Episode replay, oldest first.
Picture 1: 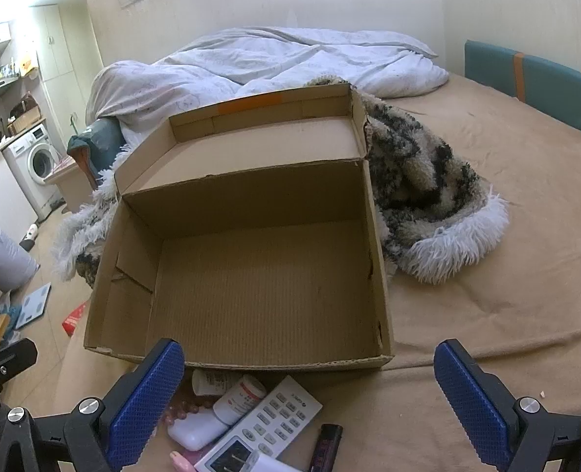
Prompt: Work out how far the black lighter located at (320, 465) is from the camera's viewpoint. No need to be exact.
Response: 190 mm

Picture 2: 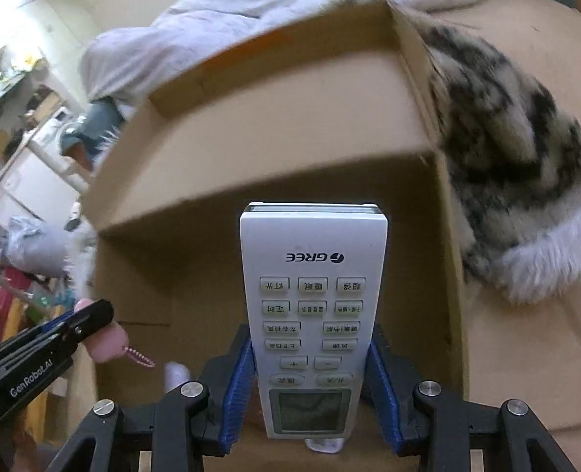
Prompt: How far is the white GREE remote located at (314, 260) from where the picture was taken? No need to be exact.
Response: 92 mm

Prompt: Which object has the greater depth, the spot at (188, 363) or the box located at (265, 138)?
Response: the spot at (188, 363)

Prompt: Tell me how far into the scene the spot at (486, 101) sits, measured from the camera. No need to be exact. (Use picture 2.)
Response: 176 mm

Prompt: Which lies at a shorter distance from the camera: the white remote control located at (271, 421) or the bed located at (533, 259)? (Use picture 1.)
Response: the white remote control

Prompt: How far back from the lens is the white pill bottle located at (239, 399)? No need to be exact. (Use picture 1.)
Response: 235 mm

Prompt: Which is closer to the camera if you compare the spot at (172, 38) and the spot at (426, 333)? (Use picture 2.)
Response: the spot at (426, 333)

